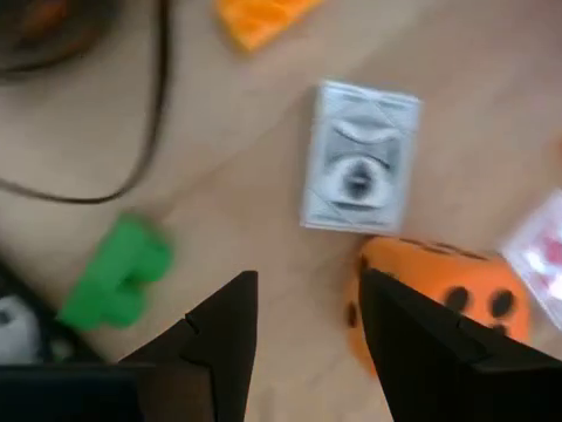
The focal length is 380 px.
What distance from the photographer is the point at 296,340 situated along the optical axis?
26.0cm

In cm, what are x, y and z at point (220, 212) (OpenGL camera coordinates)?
(-3.7, -0.1, -23.4)

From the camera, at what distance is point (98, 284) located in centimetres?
19.3

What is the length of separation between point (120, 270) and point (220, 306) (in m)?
0.14

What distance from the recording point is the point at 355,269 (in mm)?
262

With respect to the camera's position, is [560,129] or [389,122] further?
[560,129]

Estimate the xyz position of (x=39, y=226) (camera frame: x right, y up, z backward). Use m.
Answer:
(-0.137, -0.009, -0.210)

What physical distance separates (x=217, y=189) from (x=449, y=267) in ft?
0.45

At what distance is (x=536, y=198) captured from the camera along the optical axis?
0.29 metres

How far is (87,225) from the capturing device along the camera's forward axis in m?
0.22

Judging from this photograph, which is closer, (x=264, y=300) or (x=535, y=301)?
(x=264, y=300)

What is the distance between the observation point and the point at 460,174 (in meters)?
0.27

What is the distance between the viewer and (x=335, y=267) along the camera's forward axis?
10.18 inches

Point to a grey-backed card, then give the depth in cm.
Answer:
(361, 175), 23.4 cm

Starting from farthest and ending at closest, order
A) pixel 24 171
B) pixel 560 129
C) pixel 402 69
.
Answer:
pixel 560 129 → pixel 402 69 → pixel 24 171

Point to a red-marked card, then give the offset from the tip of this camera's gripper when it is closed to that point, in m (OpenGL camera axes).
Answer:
(555, 249), offset (0.207, -0.010, -0.190)

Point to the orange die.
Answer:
[454, 294]

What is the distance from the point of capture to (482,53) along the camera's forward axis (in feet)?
0.85

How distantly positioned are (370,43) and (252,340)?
8.27 inches
